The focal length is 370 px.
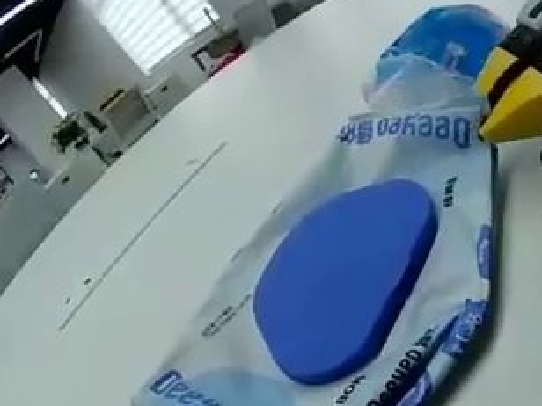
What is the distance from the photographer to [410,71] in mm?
223

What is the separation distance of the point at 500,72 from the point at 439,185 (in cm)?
7.0

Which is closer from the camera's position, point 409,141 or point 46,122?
point 409,141

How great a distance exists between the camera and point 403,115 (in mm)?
212

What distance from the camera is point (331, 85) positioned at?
41.6cm

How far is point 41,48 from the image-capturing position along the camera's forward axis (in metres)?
5.160

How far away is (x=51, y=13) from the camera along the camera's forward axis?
4.304 metres

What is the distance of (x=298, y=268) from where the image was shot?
17.7cm

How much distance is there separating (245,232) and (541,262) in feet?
0.628

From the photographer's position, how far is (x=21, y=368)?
1.066 ft

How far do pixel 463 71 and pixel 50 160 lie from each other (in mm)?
6023

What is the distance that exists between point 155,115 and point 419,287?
3.275 metres

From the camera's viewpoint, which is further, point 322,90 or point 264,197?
point 322,90

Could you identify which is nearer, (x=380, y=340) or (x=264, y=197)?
(x=380, y=340)

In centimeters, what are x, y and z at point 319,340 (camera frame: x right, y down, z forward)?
(1.9, 5.3, 13.9)

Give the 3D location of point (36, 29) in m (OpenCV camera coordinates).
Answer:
(-3.415, -2.844, 4.393)

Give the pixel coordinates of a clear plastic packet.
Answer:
[453, 248]

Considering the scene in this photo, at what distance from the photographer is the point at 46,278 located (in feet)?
1.679

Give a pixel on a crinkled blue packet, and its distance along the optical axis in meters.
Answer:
(446, 41), 0.234 meters
